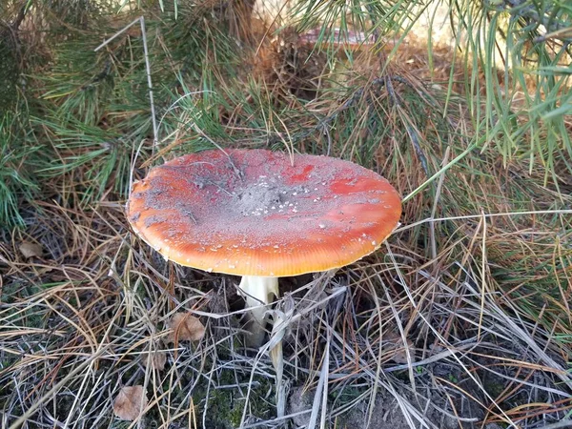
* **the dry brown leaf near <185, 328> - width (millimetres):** 22
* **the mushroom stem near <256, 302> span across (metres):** 0.02
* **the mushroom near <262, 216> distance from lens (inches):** 15
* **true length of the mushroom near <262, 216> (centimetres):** 16
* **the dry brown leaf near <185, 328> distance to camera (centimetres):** 41
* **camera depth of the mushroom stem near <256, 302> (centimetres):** 43
